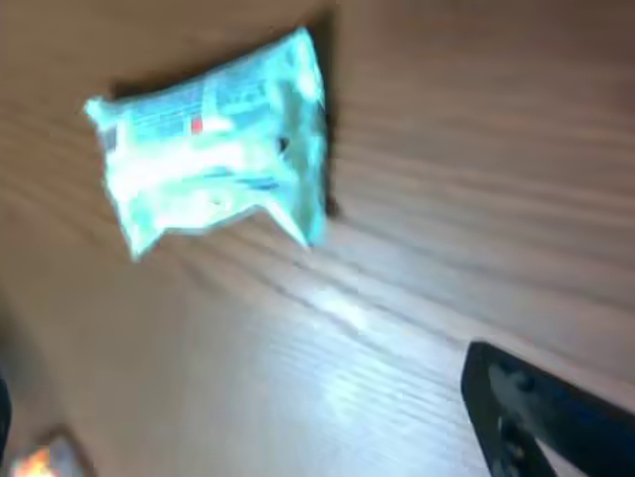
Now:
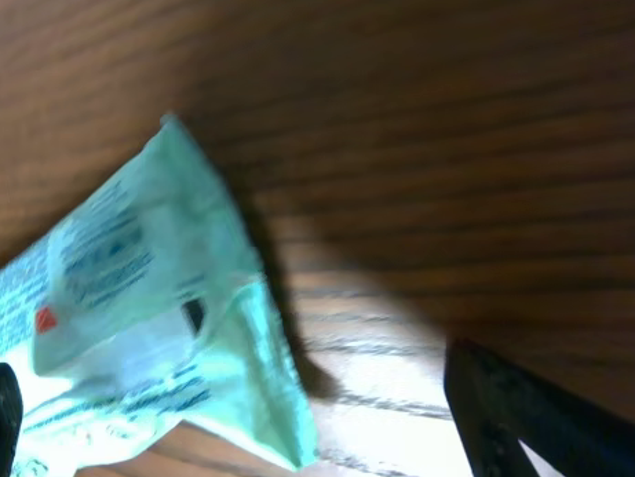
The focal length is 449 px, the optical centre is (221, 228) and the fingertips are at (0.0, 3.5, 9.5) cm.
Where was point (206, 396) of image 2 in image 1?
[274, 186]
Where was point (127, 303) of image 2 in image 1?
[245, 133]
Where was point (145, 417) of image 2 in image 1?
[236, 190]
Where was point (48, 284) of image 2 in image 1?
[203, 109]
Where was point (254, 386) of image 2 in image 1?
[299, 194]
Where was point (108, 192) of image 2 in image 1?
[246, 62]
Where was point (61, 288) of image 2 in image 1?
[212, 113]
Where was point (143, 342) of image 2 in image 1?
[250, 150]
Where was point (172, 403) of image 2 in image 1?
[255, 184]
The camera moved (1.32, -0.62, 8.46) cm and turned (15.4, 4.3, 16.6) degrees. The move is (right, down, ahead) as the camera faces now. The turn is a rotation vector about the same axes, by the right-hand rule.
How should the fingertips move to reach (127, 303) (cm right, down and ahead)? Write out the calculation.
Match in image 1: (245, 133)
Lens distortion: small
With the camera's turn undone = (245, 133) rotated by (-15.4, -4.3, -16.6) degrees = (201, 255)
Parallax in x = 201 - 127 = 74 px
Pixels from centre = 201 - 221 = -20 px
Depth = (focal length * move right - pixels from centre * move ahead) / parallax = (449 * 1.32 - (-20) * 8.46) / 74 = (592.68 - (-169.2)) / 74 = 761.88 / 74 = 10.3 cm
Right of the camera = (x - centre x) * depth / focal length = (127 - 221) * 10.3 / 449 = -2.2 cm
Down from the camera = (y - centre y) * depth / focal length = (303 - 228) * 10.3 / 449 = 1.7 cm
From the fingertips = (right, down, depth) - fingertips = (-2.2, 1.7, 10.3) - (0.0, 3.5, 9.5) = (-2.2, -1.8, 0.8) cm
Would closing now pinch that exact spot? maybe
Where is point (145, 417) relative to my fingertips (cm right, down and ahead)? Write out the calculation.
Match in image 1: (236, 190)
Lens distortion: small
With the camera's turn undone = (236, 190) rotated by (-15.4, -4.3, -16.6) degrees = (209, 312)
Parallax in y = 312 - 417 = -105 px
Pixels from centre = 312 - 228 = 84 px
Depth = (focal length * move down - pixels from centre * move ahead) / parallax = (449 * (-0.62) - 84 * 8.46) / (-105) = (-278.38 - 710.64) / (-105) = -989.02 / (-105) = 9.4 cm
Right of the camera = (x - centre x) * depth / focal length = (145 - 221) * 9.4 / 449 = -1.6 cm
Down from the camera = (y - centre y) * depth / focal length = (417 - 228) * 9.4 / 449 = 4.0 cm
From the fingertips = (right, down, depth) - fingertips = (-1.6, 4.0, 9.4) - (0.0, 3.5, 9.5) = (-1.6, 0.5, -0.1) cm
Would closing now pinch that exact spot? yes
